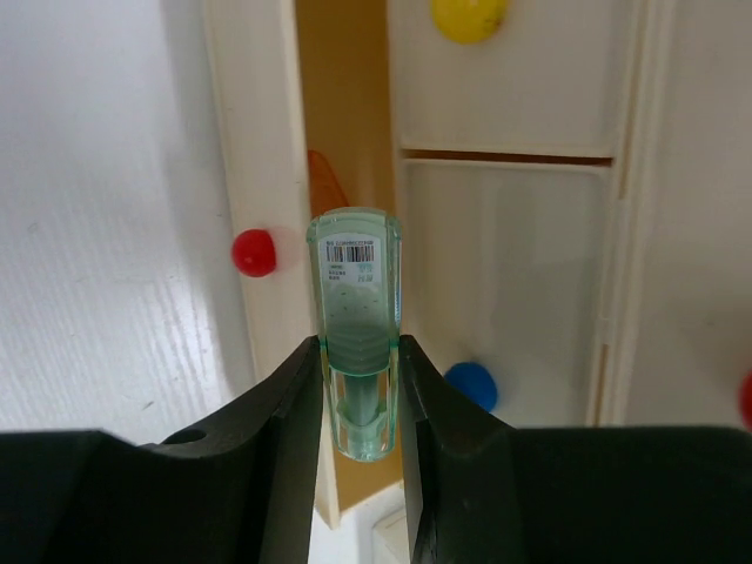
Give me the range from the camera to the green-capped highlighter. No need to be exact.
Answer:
13 cm
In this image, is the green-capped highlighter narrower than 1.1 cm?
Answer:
Nope
